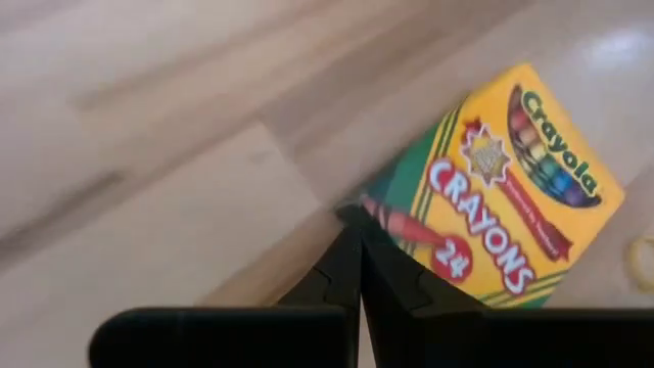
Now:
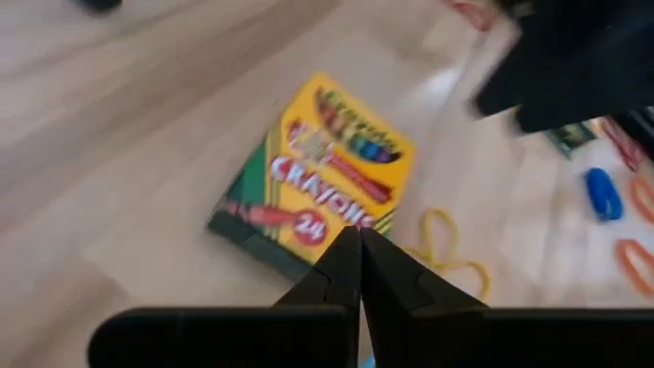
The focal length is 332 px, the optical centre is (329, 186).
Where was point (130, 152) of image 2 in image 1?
[414, 80]
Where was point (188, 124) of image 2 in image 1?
[461, 60]
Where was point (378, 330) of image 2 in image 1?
on the gripper
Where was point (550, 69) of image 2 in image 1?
out of view
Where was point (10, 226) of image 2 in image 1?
[331, 130]
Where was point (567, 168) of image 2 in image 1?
out of view
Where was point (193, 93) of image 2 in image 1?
[467, 28]
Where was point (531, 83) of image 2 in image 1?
out of view
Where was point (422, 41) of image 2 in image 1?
out of view
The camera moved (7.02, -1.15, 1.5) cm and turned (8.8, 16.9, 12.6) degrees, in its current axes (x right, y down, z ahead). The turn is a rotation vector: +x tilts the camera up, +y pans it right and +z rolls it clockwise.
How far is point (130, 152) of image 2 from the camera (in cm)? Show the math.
Same point in image 1: (414, 80)
Lens distortion: small
With the camera's turn undone = (414, 80) rotated by (-8.8, -16.9, -12.6) degrees = (295, 131)
Shift in x = 295 - 130 = 165 px
Pixels from centre = 295 - 329 = -34 px
Depth = (focal length * move right - pixels from centre * move ahead) / shift = (332 * 7.02 - (-34) * 1.5) / 165 = (2330.64 - (-51)) / 165 = 2381.64 / 165 = 14.4 cm
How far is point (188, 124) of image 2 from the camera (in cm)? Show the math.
Same point in image 1: (461, 60)
Lens distortion: small
With the camera's turn undone = (461, 60) rotated by (-8.8, -16.9, -12.6) degrees = (332, 108)
Shift in x = 332 - 188 = 144 px
Pixels from centre = 332 - 329 = 3 px
Depth = (focal length * move right - pixels from centre * move ahead) / shift = (332 * 7.02 - 3 * 1.5) / 144 = (2330.64 - 4.5) / 144 = 2326.14 / 144 = 16.2 cm
